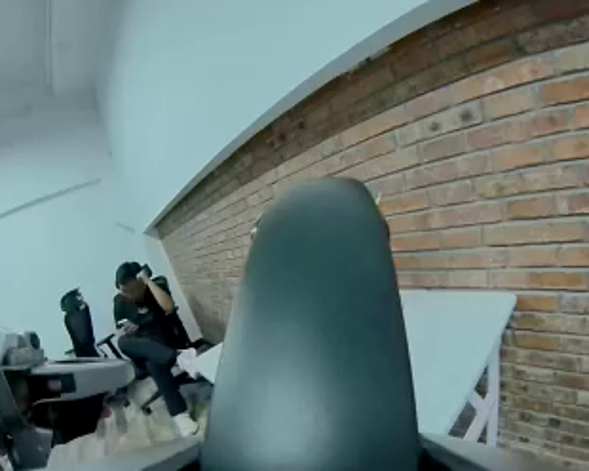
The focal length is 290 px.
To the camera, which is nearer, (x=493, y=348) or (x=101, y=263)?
(x=493, y=348)

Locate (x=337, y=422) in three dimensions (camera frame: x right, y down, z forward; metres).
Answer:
(0.012, 0.054, 0.072)

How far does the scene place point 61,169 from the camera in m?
2.367

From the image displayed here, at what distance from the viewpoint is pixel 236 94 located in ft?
3.229

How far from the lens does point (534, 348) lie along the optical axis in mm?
567

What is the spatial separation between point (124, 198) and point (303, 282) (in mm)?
3125

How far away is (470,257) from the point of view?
2.202ft

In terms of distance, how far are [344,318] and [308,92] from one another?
87.8 cm

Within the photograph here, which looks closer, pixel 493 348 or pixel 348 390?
pixel 348 390

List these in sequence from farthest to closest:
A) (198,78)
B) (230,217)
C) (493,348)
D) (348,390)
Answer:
(230,217) > (198,78) > (493,348) > (348,390)

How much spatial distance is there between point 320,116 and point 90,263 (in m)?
2.556

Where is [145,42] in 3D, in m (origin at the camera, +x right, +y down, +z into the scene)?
(-0.837, -1.103, 1.434)

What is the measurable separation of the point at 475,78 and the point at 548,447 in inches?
42.49

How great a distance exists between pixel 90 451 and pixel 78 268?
1.566m

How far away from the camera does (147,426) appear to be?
1734 mm

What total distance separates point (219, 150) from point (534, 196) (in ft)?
3.557

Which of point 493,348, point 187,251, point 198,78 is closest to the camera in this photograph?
point 493,348

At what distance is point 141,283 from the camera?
6.152ft

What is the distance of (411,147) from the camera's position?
722 mm

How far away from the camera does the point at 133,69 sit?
1660 mm

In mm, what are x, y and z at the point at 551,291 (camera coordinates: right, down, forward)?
(605, 109, 518)

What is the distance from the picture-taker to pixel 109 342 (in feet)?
6.543

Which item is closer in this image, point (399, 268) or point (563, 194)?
point (563, 194)
